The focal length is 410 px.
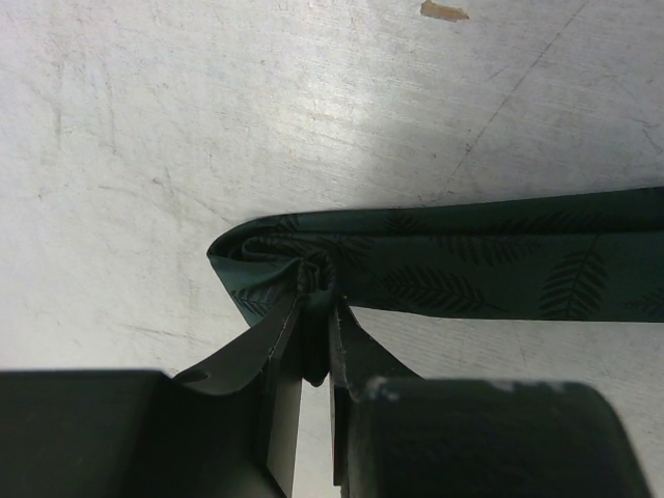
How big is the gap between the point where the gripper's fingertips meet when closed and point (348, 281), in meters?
0.01

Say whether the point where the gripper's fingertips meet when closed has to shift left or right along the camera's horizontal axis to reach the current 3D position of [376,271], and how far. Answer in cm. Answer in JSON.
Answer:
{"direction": "right", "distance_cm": 2.2}

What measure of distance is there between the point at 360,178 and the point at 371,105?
0.082 feet

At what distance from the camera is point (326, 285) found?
0.14m

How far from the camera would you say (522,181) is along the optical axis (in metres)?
0.12

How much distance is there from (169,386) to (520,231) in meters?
0.12

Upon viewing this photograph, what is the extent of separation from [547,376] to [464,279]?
6.1 cm

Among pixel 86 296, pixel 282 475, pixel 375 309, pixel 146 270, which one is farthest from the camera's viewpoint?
pixel 86 296

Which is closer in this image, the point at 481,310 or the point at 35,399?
the point at 35,399

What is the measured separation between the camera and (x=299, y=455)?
0.26 m

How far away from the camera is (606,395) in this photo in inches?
6.15

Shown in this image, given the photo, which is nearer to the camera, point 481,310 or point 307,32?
point 307,32

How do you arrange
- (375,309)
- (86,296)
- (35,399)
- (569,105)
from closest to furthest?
(35,399), (569,105), (375,309), (86,296)

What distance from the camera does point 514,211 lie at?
125 millimetres

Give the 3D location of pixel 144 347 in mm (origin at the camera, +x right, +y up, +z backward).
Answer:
(-111, -56, -243)

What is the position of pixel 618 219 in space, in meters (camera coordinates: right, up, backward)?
(0.083, 0.010, -0.116)

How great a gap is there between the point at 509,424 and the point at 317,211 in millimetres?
126

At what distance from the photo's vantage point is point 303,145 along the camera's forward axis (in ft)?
0.46

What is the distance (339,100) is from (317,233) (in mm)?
47

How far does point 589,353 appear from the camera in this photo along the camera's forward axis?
0.486 ft

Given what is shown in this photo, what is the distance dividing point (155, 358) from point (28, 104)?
15.0cm

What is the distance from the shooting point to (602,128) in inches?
4.27

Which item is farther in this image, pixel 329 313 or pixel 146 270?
pixel 146 270

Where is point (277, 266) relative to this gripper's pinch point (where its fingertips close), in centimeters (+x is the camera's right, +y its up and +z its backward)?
(-1.4, 1.3, -0.2)

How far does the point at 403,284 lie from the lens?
14.6 cm

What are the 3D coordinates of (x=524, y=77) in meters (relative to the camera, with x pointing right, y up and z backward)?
(0.052, 0.047, -0.108)

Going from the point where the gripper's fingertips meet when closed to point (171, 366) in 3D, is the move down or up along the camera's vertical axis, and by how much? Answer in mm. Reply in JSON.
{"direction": "down", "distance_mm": 51}
